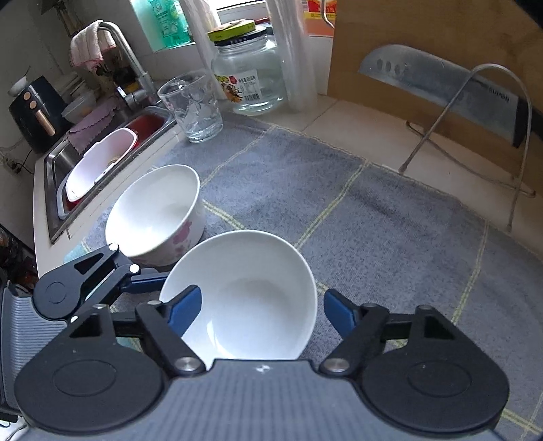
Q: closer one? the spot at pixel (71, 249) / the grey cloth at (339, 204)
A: the grey cloth at (339, 204)
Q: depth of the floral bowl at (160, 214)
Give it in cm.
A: 27.6 cm
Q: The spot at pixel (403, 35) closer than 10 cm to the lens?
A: no
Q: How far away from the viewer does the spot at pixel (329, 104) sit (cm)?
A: 35.7 cm
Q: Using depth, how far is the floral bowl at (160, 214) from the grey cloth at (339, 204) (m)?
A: 0.199 m
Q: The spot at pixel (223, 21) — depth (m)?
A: 0.490 m
